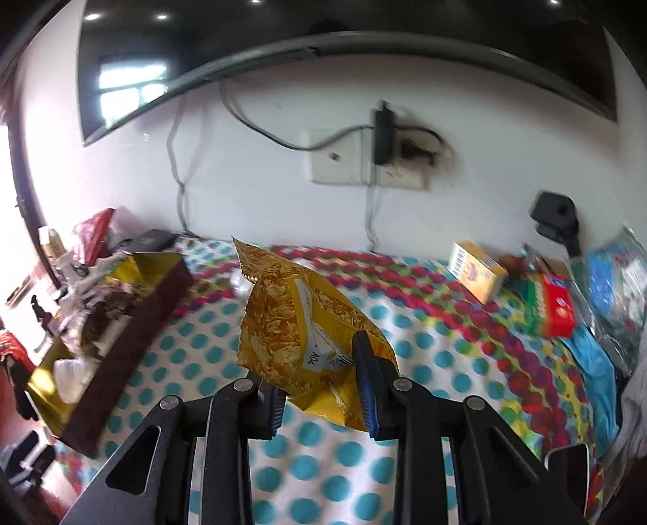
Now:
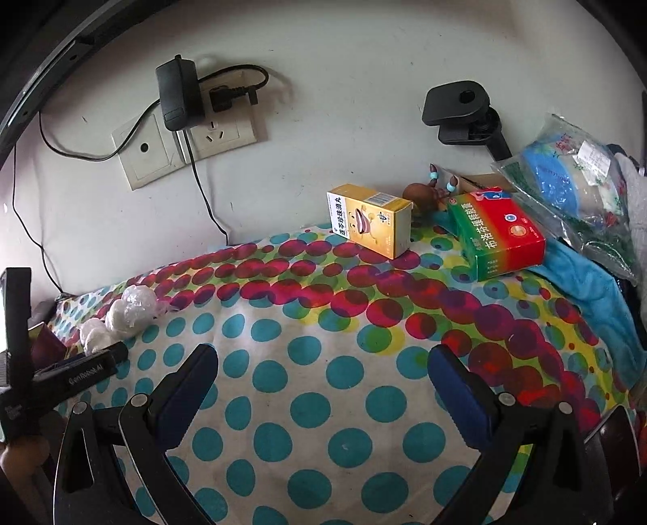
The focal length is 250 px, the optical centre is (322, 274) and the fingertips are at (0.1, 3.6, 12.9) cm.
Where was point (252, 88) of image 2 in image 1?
[431, 153]
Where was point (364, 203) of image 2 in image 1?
[478, 261]
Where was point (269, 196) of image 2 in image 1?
[413, 229]
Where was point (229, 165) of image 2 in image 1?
[395, 197]
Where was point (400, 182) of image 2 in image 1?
[501, 250]
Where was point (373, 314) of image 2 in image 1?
[465, 333]
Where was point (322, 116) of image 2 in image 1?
[468, 188]
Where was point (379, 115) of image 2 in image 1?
[503, 200]
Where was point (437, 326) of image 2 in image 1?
[496, 352]
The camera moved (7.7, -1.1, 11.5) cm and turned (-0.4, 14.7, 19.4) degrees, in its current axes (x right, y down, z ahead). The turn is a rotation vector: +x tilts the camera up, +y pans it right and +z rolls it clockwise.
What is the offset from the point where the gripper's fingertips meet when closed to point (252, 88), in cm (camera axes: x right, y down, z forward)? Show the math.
In image 1: (431, 153)
Lens distortion: too large to triangulate
Estimated depth ≈ 17.8 cm
Right of the camera ≈ -6.5 cm
Down from the camera ≈ -17.3 cm
Offset = (right, down, depth) - fingertips = (-6.5, -17.3, 17.8) - (0.1, 3.6, 12.9) = (-6.6, -20.9, 4.9) cm
Would the fingertips close on that exact spot? no
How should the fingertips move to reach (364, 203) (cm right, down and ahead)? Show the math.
In image 1: (478, 261)
Lens distortion: too large to triangulate
Estimated depth ≈ 21.8 cm
Right of the camera ≈ 3.7 cm
Down from the camera ≈ -6.5 cm
Offset = (right, down, depth) - fingertips = (3.7, -6.5, 21.8) - (0.1, 3.6, 12.9) = (3.6, -10.1, 8.9) cm
Would the fingertips close on that exact spot? no
